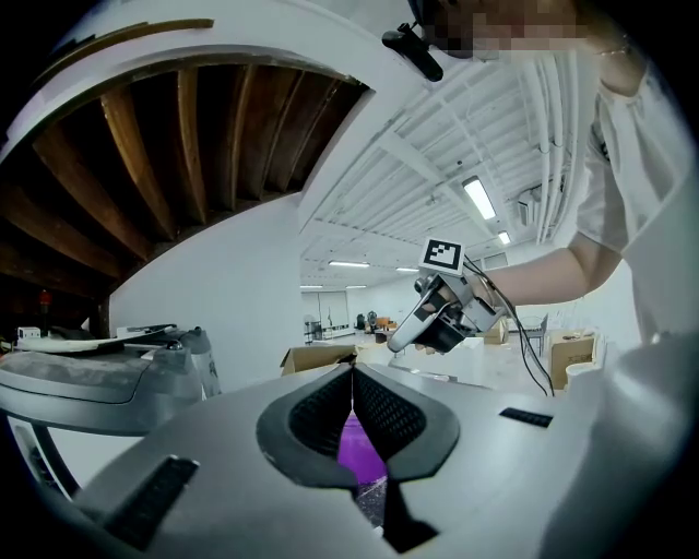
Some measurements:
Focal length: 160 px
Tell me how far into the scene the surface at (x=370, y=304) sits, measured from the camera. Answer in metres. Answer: about 5.848 metres
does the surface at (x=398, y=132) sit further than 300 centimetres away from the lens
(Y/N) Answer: N
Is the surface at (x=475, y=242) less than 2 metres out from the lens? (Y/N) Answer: N
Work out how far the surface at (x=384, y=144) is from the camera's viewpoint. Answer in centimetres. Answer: about 111.6 centimetres
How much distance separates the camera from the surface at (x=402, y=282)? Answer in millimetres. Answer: about 5506 millimetres
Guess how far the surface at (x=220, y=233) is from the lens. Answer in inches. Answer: about 47.0 inches
